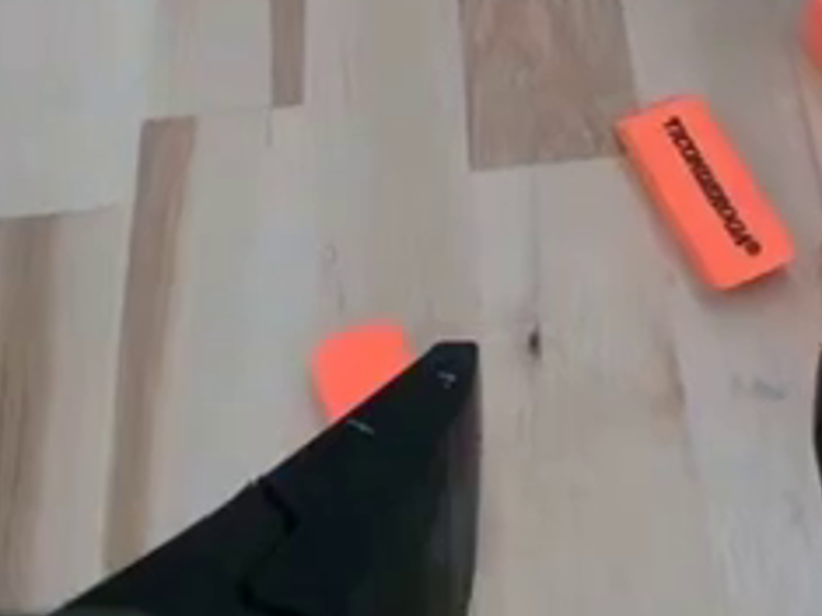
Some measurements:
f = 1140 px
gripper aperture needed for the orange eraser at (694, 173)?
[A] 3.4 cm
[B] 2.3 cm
B
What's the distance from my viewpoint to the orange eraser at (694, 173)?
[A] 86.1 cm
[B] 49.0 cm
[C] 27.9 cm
C
